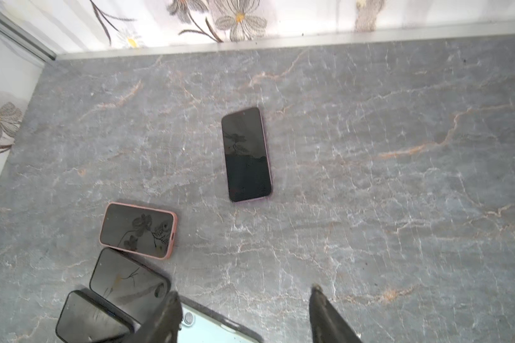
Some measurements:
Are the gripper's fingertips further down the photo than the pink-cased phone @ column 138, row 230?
yes

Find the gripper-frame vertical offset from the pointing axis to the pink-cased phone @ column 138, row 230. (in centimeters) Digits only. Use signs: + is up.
-15.0

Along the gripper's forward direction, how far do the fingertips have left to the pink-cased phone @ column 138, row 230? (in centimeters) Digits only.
23.7

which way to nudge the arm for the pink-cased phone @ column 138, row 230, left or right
left

